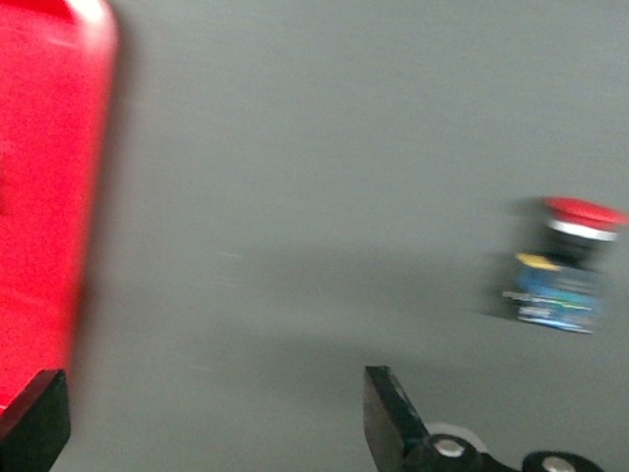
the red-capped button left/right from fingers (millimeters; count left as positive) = -204
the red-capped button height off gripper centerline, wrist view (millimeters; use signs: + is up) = 49
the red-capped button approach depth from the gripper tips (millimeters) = 147
